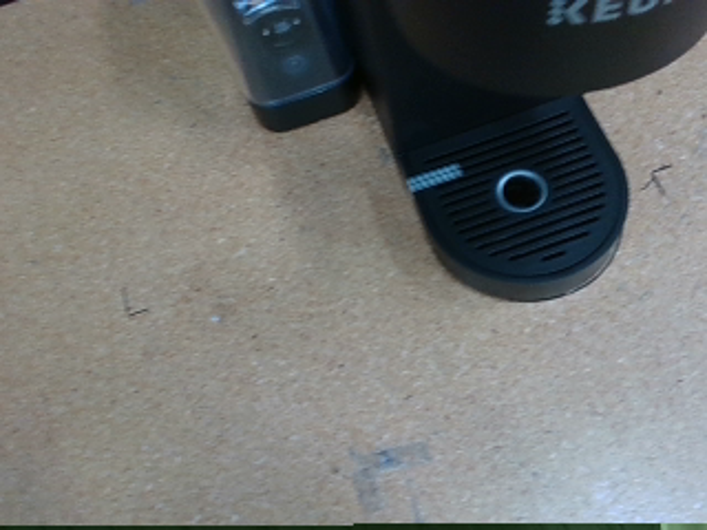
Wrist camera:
Camera-to-pixel (x=334, y=502) range? Roughly is fine. 37cm
Camera-to-pixel (x=635, y=449) range? Roughly is fine. 36cm
Camera-to-pixel (x=668, y=237) range? Roughly is fine. 40cm
Camera-to-pixel (x=29, y=93) range? Roughly is fine. 52cm
Camera-to-pixel (x=213, y=376) range? Roughly is fine. 41cm
Camera-to-pixel (x=659, y=146) range? Roughly is fine. 42cm
